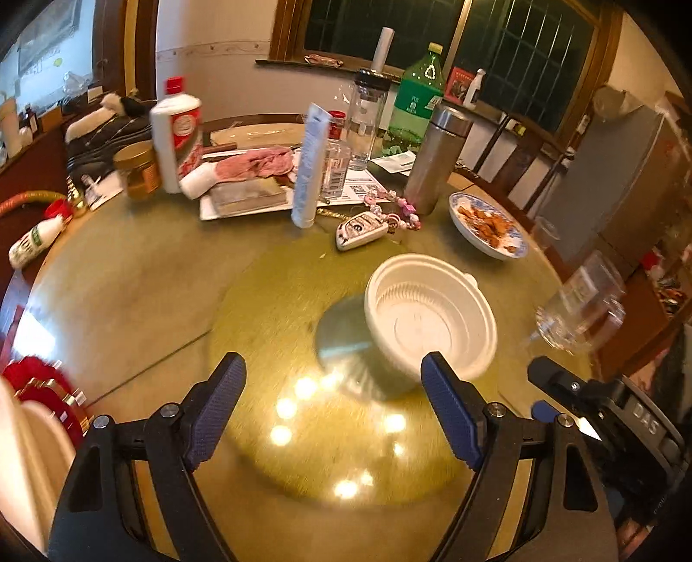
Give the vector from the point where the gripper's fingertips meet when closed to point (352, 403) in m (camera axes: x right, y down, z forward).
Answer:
(0.018, 0.075, 0.098)

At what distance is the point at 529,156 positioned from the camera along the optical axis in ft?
2.937

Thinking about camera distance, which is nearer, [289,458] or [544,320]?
[289,458]

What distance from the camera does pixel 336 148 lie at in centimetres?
34.6

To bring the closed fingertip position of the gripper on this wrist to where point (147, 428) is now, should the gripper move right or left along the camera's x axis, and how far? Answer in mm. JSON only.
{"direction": "left", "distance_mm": 60}

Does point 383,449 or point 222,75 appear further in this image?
point 222,75

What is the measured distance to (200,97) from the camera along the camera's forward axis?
1.210 m

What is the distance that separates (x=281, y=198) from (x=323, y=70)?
1.249m

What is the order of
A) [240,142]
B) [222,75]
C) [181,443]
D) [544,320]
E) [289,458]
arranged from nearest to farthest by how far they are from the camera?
[181,443] → [289,458] → [544,320] → [240,142] → [222,75]

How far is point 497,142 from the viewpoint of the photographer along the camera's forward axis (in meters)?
1.114

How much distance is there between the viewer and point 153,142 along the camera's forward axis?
11.57 inches

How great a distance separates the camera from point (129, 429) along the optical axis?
0.062 m

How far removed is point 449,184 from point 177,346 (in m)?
0.636

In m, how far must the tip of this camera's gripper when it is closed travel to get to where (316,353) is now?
0.127

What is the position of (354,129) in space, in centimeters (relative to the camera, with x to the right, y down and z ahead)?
(3.9, -28.6, 43.8)

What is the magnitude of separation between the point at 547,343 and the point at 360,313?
13.81 inches

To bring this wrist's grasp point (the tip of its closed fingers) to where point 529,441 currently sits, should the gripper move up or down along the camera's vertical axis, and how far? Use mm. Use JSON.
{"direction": "down", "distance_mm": 18}

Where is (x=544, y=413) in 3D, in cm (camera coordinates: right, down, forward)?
(18.3, 11.2, 15.6)

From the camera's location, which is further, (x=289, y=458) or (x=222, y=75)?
(x=222, y=75)

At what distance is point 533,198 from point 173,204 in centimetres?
131.1

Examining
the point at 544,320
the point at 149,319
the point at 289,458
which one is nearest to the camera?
the point at 289,458

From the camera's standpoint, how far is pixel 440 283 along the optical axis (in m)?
0.290

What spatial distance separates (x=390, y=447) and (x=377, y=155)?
578mm

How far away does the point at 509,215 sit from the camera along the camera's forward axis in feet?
1.967

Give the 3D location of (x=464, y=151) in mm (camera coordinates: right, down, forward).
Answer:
(759, -762, 1276)

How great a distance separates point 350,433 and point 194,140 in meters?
0.420

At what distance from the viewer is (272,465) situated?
0.180m
